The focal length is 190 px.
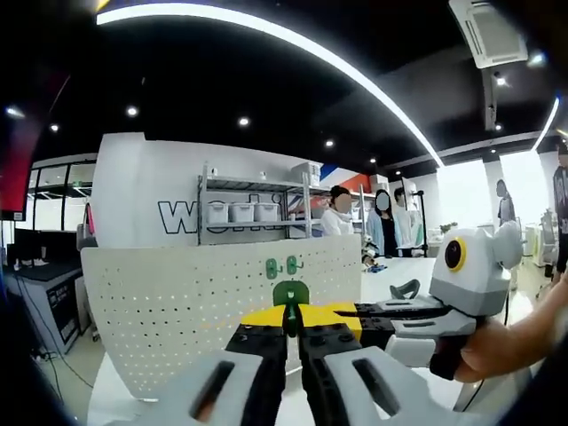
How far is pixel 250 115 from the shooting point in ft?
8.408

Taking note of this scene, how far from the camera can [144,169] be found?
6.608 feet

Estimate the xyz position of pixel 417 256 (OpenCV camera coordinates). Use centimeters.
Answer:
(151.5, 45.2, 179.8)

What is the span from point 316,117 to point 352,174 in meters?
2.230

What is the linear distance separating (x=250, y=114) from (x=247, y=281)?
9.307 ft

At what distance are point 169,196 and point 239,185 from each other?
1037mm

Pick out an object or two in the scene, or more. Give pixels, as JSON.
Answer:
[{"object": "white bench", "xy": [106, 390]}]

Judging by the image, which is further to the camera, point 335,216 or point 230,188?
point 230,188

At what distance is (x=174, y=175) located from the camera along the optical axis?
2.289m

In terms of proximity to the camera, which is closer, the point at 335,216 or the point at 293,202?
the point at 335,216

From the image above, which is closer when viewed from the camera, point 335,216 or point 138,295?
point 138,295

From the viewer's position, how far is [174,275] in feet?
0.903

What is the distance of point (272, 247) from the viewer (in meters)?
0.388

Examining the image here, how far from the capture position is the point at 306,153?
3646 mm

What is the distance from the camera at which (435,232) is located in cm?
276.2

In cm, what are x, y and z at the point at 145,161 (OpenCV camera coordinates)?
(-204.8, -81.1, 203.0)

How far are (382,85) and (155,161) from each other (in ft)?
11.016

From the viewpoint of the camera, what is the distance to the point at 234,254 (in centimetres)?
34.3
